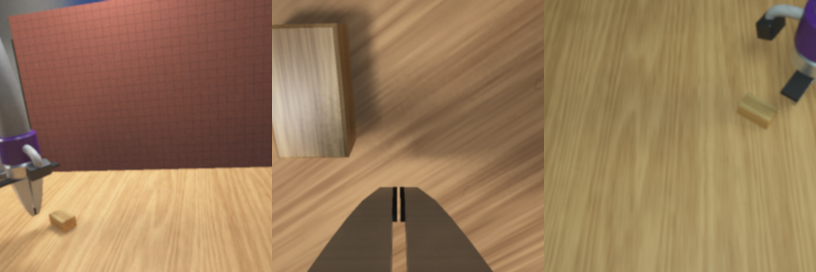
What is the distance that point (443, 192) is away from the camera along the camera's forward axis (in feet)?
0.475

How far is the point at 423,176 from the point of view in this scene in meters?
0.141

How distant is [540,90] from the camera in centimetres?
12.7

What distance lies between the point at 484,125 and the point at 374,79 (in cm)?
5.7

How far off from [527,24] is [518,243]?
0.381ft

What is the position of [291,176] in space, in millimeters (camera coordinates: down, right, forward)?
(21, -61, 139)

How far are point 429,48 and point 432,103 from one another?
0.082 ft

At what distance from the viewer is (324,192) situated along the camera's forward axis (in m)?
0.143

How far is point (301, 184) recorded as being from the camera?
141 millimetres

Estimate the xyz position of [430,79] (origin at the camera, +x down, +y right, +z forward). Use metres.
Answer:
(-0.026, 0.010, 0.124)

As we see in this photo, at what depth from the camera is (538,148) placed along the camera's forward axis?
0.137 meters

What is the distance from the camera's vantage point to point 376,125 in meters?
0.131

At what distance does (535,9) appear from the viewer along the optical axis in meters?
0.115

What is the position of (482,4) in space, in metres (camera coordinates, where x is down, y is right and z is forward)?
(-0.055, 0.031, 0.114)

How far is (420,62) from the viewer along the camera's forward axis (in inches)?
4.77
